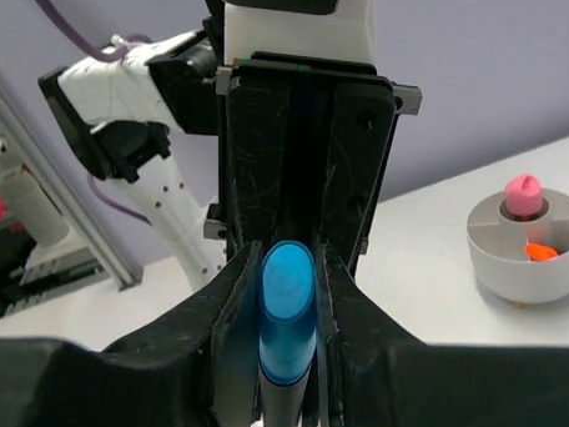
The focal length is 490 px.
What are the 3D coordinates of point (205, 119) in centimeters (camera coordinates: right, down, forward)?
(-5.0, -6.0, 31.1)

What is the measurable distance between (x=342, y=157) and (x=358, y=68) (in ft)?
0.114

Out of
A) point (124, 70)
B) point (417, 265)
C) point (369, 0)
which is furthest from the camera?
point (417, 265)

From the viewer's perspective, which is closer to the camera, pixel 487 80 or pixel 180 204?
pixel 180 204

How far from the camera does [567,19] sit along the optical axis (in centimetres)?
79.8

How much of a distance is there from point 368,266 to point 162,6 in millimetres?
506

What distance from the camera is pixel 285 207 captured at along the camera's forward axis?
0.202 m

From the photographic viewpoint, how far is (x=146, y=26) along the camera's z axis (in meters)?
0.732

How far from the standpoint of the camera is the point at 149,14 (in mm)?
723

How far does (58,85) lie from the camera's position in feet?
1.516

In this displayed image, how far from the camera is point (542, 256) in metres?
0.580

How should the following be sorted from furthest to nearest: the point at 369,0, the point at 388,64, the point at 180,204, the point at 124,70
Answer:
the point at 388,64 → the point at 180,204 → the point at 124,70 → the point at 369,0

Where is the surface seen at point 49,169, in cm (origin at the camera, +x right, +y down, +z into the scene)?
(-39.1, -7.4, 82.8)

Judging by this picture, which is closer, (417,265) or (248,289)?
(248,289)

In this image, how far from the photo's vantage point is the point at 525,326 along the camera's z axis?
0.601 m

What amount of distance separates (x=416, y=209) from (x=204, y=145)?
15.20 inches

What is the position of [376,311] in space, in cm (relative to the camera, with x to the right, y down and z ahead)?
(1.7, 1.8, 9.3)

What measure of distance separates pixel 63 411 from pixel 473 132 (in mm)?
953

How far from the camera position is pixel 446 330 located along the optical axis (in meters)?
0.639

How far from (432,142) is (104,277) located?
2.316 ft

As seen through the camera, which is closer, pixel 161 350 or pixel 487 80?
pixel 161 350

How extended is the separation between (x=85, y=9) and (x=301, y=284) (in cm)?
72.5

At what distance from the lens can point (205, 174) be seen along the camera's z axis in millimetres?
890
